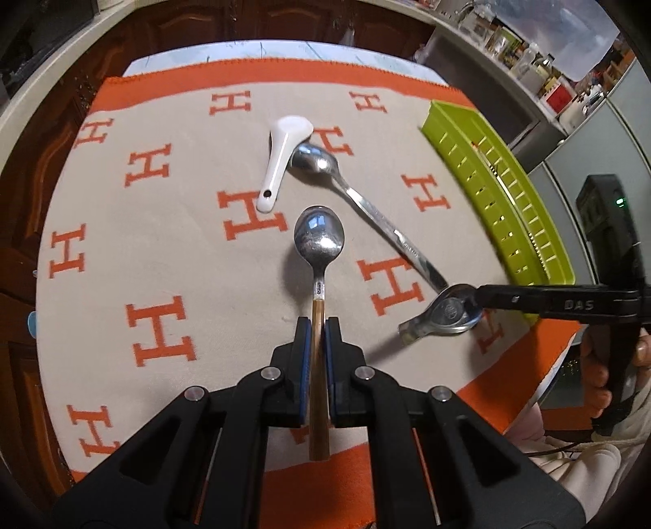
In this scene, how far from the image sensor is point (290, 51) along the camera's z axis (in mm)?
324

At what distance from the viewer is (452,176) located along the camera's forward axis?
10.40 inches

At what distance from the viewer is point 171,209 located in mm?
171

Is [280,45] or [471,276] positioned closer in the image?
[471,276]

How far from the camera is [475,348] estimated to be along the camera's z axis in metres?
0.183

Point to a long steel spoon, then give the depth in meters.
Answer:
(366, 208), 0.203 meters

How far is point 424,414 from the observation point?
0.064 metres

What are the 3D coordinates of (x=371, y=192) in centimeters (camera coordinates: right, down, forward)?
(4.8, -5.7, 22.0)

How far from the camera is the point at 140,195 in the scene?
16.8 centimetres

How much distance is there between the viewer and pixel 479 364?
17.8 centimetres

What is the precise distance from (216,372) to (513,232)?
30.3 cm

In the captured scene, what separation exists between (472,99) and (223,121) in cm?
86.9

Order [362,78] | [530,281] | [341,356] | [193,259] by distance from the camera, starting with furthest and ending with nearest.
[362,78]
[530,281]
[193,259]
[341,356]

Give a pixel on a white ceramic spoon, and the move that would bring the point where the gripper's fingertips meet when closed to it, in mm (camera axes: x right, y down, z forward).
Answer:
(285, 163), offset (-28, -111, 67)

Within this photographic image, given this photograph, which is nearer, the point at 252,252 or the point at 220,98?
the point at 252,252

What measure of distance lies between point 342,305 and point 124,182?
0.710ft

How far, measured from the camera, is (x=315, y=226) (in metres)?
0.140

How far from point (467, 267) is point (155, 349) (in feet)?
0.894

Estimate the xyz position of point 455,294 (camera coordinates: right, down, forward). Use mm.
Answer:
(117, 33, 189)
